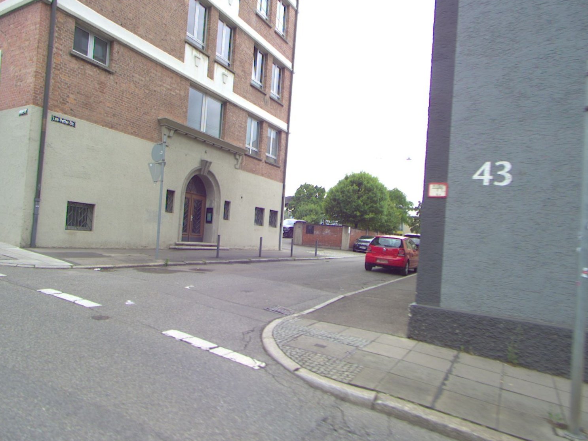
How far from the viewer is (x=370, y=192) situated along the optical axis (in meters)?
37.7

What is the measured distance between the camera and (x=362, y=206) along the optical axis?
122ft

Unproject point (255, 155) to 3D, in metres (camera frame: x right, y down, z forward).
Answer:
(-2.16, -3.50, 21.97)

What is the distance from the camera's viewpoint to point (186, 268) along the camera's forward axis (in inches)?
468

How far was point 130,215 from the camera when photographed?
1417 cm

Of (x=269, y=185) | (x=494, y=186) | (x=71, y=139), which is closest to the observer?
(x=494, y=186)

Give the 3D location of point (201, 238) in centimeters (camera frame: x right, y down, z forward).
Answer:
(-446, 83, 1850)

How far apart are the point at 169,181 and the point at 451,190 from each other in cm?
1261

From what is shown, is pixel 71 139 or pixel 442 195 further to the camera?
pixel 71 139

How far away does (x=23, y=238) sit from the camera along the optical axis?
1095 cm

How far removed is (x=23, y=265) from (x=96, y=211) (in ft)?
14.7

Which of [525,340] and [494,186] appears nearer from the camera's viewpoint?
[525,340]

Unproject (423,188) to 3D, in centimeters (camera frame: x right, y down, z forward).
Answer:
(183, -44, 568)

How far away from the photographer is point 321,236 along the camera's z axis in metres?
32.1

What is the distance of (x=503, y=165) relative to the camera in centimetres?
529

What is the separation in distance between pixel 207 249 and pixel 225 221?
2144 mm

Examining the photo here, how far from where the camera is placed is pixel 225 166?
18.9m

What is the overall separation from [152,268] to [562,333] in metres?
9.67

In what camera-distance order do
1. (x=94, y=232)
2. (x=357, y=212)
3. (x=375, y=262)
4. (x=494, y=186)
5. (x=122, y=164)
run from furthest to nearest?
(x=357, y=212) > (x=375, y=262) > (x=122, y=164) > (x=94, y=232) > (x=494, y=186)

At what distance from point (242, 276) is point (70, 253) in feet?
17.3

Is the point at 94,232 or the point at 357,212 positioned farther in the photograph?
the point at 357,212

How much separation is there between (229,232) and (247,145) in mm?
4760

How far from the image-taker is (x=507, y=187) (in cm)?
525
